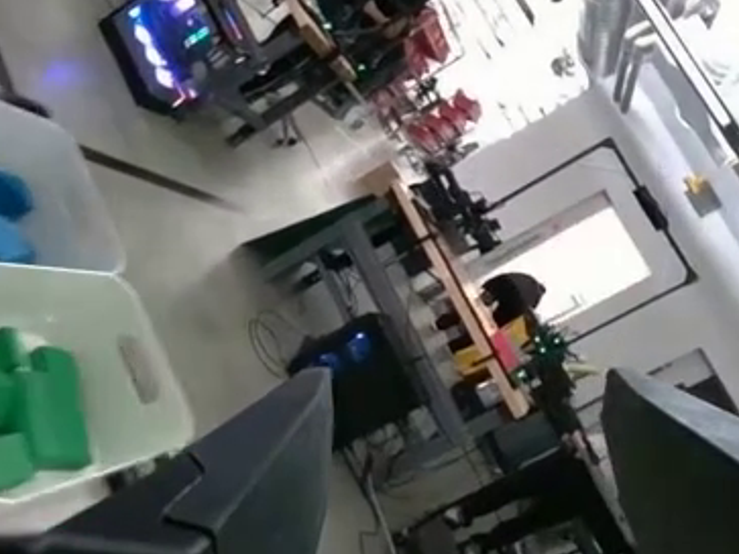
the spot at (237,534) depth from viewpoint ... 0.06 m.
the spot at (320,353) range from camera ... 3.01 m.
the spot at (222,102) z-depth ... 3.43 m.
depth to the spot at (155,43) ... 3.07 m.
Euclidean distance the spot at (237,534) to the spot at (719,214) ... 4.61 m.
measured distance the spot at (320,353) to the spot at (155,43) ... 1.61 m.
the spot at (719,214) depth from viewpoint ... 4.08 m.
